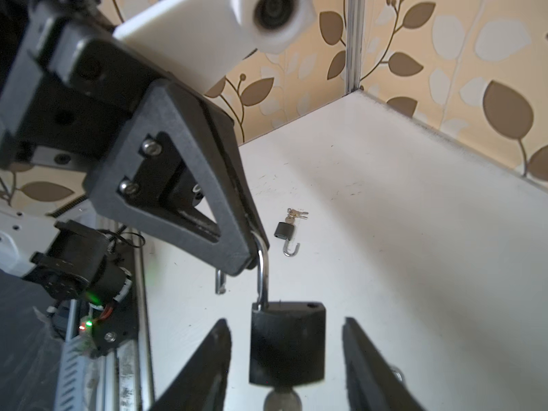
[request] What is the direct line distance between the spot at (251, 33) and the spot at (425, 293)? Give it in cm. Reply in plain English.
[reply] Measured point to point, the spot at (251, 33) and the spot at (425, 293) are 38.3 cm apart.
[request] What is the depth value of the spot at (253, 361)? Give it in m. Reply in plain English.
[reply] From the viewpoint of this photo, the spot at (253, 361) is 0.087 m away.
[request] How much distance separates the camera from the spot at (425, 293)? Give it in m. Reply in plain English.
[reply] Along the camera's viewing axis, the spot at (425, 293) is 0.333 m out.
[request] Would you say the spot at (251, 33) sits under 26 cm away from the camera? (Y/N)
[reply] Y
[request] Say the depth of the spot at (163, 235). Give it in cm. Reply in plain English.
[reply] The depth of the spot at (163, 235) is 10.9 cm.
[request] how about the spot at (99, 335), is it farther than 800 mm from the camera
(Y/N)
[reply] N
